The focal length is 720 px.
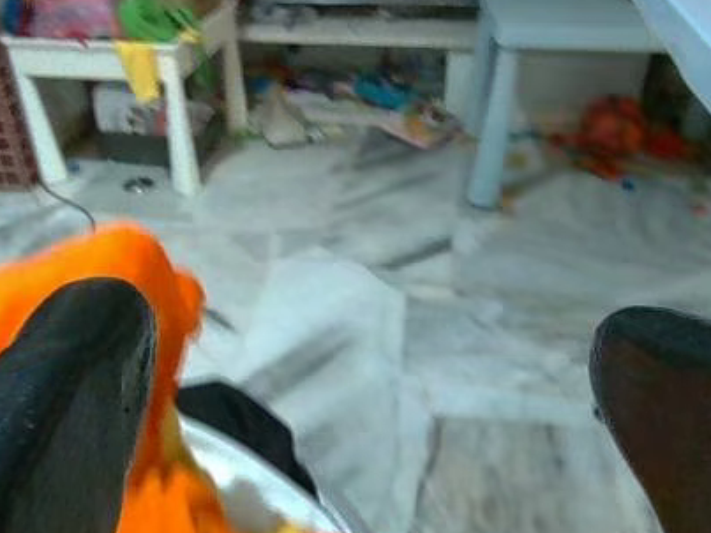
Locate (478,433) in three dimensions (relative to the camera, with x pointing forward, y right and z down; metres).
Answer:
(1.195, 0.207, 0.283)

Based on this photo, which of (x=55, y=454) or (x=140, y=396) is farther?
(x=140, y=396)

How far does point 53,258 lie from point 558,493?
39.42 inches

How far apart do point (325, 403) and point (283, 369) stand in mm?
117

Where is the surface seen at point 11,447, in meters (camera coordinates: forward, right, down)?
(0.060, -0.030, 0.016)

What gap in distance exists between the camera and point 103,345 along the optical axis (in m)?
0.081

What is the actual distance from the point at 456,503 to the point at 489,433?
162 millimetres

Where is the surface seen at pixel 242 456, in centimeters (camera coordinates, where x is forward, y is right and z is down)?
(38.5, -6.3, 10.5)

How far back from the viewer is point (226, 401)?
1.430 ft

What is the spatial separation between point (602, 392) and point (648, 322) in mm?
14

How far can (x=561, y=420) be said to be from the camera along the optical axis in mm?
1225

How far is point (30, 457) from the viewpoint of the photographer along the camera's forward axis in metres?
0.061

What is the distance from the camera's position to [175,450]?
12.07 inches

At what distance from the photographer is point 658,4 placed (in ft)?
2.654

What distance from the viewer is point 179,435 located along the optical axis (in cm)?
31.6

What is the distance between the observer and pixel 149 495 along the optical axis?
248mm

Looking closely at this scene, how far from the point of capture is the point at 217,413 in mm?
424

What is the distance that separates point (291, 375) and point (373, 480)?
278mm

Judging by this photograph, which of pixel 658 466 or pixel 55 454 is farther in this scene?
pixel 658 466
